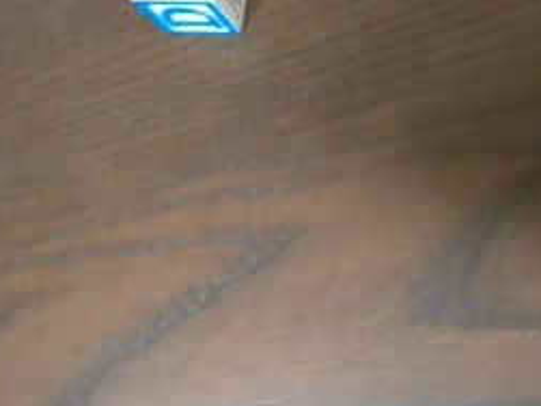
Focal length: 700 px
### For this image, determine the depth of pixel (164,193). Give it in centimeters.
roughly 25.0 centimeters

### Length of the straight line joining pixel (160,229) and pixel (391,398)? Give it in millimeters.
roughly 98 millimeters

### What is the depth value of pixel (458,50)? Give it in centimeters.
roughly 22.7 centimeters

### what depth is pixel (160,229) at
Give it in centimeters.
roughly 24.8 centimeters

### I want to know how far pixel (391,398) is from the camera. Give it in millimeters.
roughly 217 millimeters

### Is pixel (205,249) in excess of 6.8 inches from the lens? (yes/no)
yes

